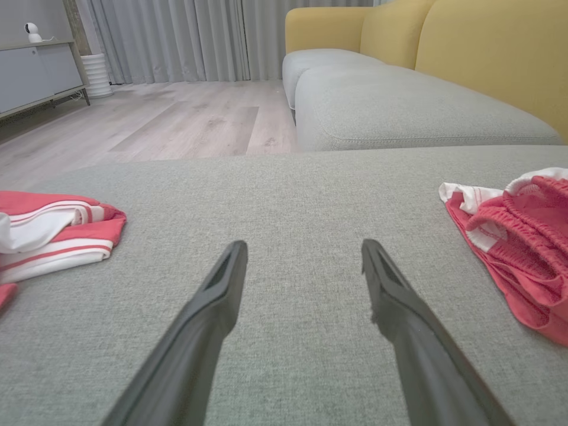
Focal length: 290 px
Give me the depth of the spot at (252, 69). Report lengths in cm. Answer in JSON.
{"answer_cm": 337.4}
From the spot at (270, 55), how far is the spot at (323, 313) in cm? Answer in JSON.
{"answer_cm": 362.9}
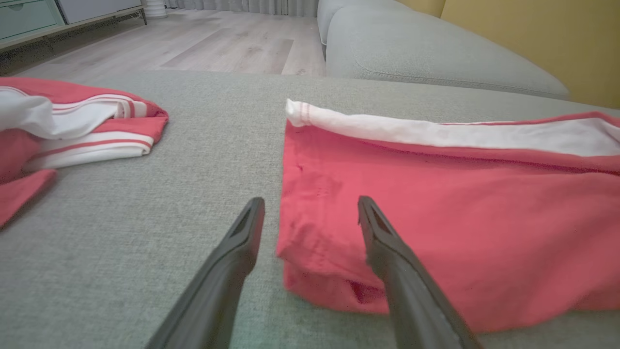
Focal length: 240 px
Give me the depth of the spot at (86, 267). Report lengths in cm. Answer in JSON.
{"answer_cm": 11.5}
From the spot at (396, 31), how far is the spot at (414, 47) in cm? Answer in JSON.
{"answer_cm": 14.9}
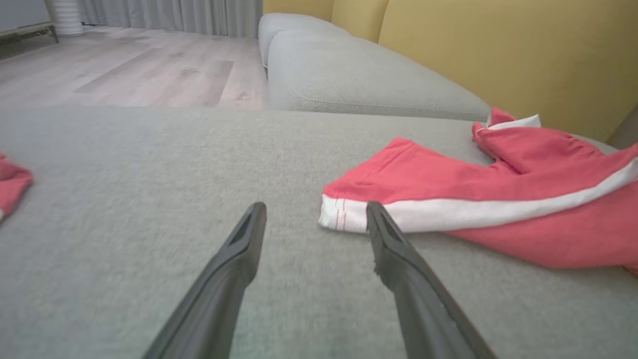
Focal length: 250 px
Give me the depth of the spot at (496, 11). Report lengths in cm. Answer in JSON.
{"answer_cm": 72.2}
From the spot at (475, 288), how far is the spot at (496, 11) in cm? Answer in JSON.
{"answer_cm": 89.8}
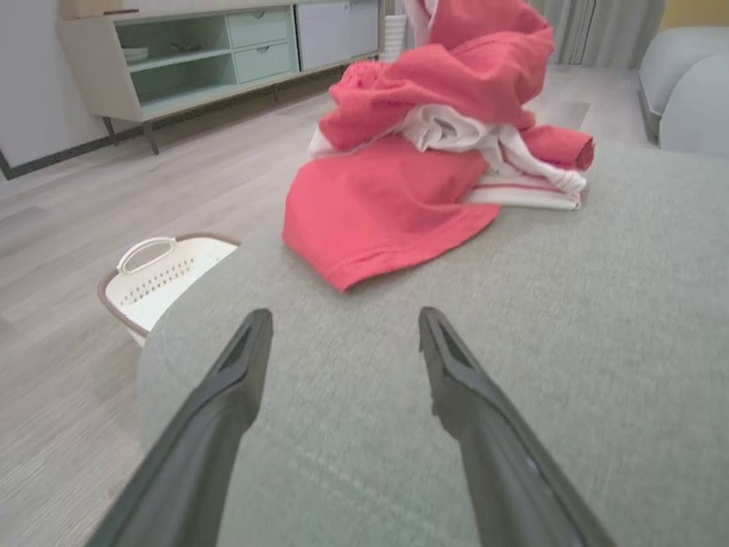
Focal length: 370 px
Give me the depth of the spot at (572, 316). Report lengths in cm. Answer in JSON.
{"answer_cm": 19.9}
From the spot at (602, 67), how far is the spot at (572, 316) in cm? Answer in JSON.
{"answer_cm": 361.1}
